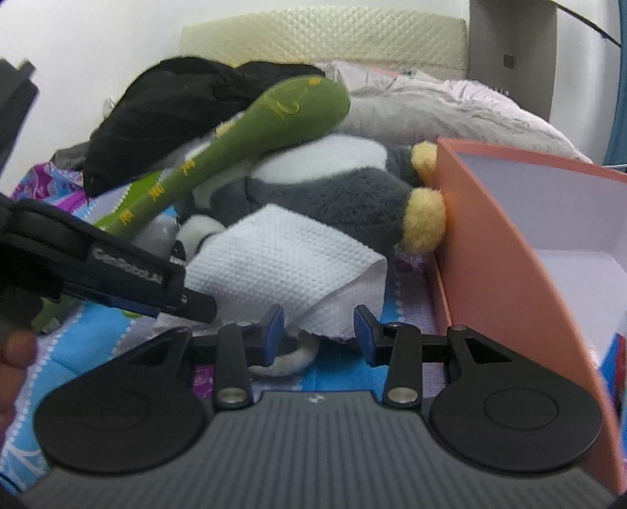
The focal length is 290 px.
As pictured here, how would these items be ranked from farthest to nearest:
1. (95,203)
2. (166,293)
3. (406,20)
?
(406,20) → (95,203) → (166,293)

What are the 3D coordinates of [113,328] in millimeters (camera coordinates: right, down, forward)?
(-186, 79, 209)

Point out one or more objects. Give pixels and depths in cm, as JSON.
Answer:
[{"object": "orange box", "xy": [505, 250], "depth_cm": 11.2}]

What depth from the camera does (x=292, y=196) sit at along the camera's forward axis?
0.224m

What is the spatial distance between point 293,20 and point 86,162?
150.8cm

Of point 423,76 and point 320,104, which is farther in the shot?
point 423,76

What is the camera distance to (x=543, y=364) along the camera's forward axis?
7.1 centimetres

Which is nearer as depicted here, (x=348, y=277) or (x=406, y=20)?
(x=348, y=277)

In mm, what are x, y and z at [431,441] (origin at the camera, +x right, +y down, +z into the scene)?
(21, 37, 42)

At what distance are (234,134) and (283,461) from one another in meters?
0.272

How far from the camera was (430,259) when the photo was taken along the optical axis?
24.2cm

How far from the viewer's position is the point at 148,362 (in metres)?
0.071

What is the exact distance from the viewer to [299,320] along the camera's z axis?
0.583 ft

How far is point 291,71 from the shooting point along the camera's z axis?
2.531 feet

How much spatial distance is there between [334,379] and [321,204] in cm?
12.4

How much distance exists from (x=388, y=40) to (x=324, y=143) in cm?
164.5

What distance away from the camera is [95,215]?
366mm

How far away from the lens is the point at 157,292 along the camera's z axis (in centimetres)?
12.2
